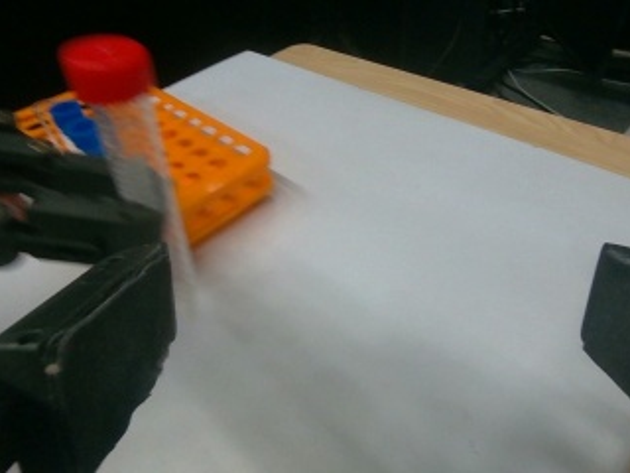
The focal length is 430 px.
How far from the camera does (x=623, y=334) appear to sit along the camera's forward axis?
0.074 metres

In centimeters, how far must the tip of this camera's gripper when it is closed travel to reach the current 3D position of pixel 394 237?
20.0

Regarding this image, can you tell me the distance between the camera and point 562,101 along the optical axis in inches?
61.17

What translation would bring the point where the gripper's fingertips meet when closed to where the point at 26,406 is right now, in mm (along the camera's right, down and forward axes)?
(-51, 16, -55)

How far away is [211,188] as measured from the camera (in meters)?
0.296

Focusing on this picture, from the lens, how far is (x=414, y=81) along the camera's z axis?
20.26 inches

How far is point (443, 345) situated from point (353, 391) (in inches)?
2.29

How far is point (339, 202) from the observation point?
13.42 inches

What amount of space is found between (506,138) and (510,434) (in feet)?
0.863

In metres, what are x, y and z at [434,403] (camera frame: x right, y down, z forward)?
(0.062, 0.087, 0.220)

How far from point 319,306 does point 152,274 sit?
0.200 metres

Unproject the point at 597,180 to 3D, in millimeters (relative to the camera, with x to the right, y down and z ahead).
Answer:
(222, -44, 324)

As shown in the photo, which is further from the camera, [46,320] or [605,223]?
[605,223]

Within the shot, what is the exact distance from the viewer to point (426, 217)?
0.318 meters

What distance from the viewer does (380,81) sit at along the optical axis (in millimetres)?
522

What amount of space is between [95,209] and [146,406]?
0.482 ft

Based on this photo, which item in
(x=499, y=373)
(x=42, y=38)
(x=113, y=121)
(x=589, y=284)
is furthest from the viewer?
(x=42, y=38)

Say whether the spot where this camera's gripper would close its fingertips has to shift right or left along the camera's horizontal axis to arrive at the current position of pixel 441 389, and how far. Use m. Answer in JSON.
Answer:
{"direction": "right", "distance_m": 0.054}

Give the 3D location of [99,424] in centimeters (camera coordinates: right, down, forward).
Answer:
(-3.2, 2.8, 6.5)

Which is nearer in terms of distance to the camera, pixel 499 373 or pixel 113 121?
pixel 113 121

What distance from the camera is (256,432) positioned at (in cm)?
22.0

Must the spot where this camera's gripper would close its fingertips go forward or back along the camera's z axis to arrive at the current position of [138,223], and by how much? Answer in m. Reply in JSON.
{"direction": "forward", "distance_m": 0.024}

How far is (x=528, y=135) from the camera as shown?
16.19 inches

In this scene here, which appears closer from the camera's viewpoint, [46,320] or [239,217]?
[46,320]

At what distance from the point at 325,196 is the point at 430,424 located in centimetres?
19.3

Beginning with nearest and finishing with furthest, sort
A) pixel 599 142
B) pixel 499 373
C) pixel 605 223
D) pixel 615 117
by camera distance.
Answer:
pixel 499 373 → pixel 605 223 → pixel 599 142 → pixel 615 117
